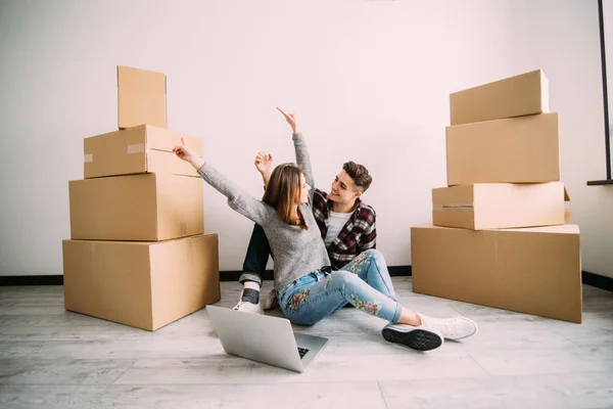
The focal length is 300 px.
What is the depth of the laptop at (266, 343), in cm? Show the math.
Edge pixels: (206, 308), (327, 341)
Physical size ≈ 37.0 cm
Size in pixels = √((327 - 206)² + (341 - 308)²) = 125 px
Distance from the camera = focal length · physical size / size in pixels = 300 · 37.0 / 125 = 88.8 cm
